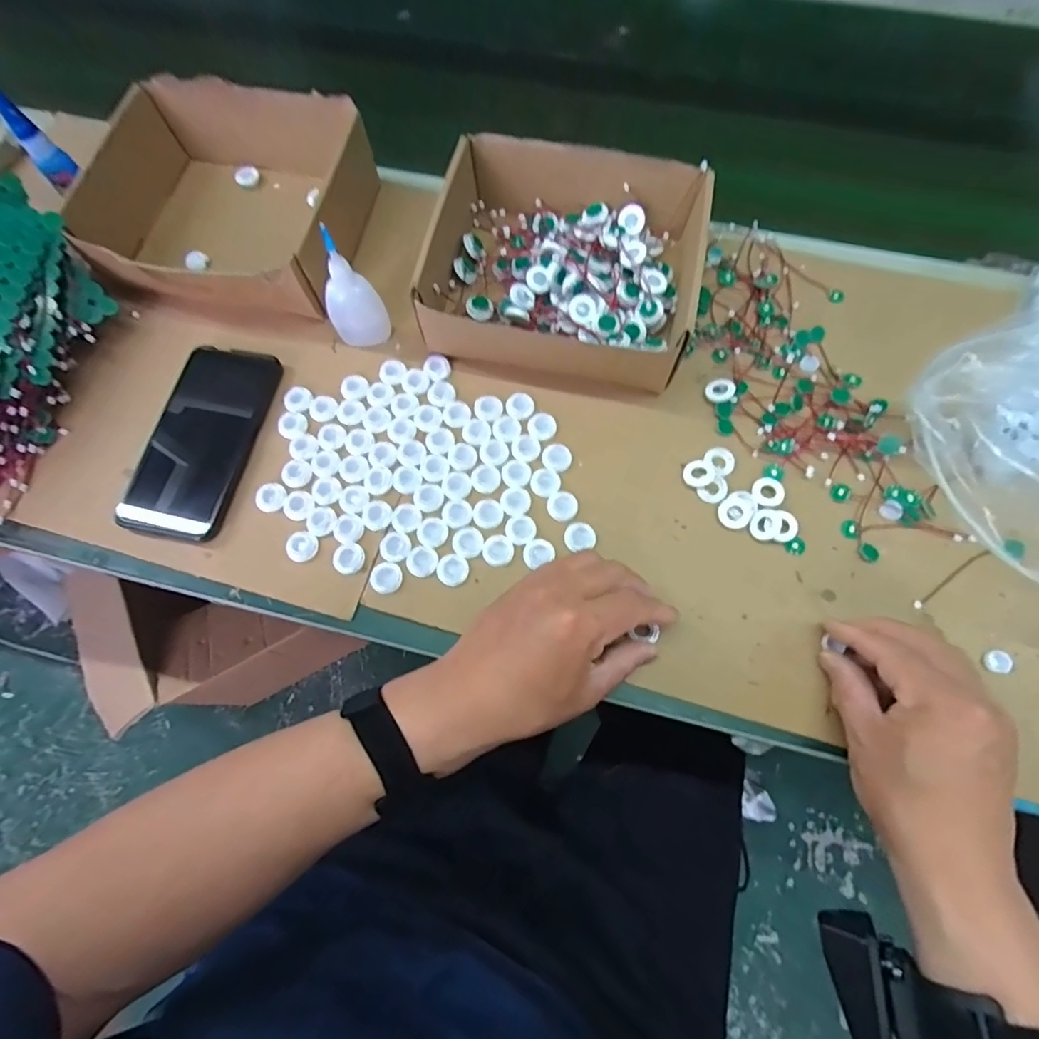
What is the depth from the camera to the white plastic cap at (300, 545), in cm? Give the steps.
Opposite edges: (285, 547), (318, 547)
Actual size across the line of sight: about 2.5 cm
Size in the image = 318 - 285 = 33 px
Focal length: about 530 px
Depth = focal length * actual size / size in the image = 530 * 2.5 / 33 = 40.2 cm
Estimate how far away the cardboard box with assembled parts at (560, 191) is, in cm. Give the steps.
Opposite edges: (424, 237), (702, 284)
Actual size across the line of sight: about 23.4 cm
Size in the image = sqrt((702 - 424)^2 + (284 - 237)^2) = 282 px
Depth = focal length * actual size / size in the image = 530 * 23.4 / 282 = 44.0 cm
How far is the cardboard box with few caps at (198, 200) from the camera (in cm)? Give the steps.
Opposite edges: (65, 198), (376, 196)
Actual size across the line of sight: about 27.5 cm
Size in the image = sqrt((376 - 65)^2 + (198 - 196)^2) = 311 px
Depth = focal length * actual size / size in the image = 530 * 27.5 / 311 = 46.9 cm
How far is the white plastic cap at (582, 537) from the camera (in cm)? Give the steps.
Opposite edges: (563, 537), (596, 537)
Actual size across the line of sight: about 2.5 cm
Size in the image = 596 - 563 = 33 px
Depth = focal length * actual size / size in the image = 530 * 2.5 / 33 = 40.2 cm
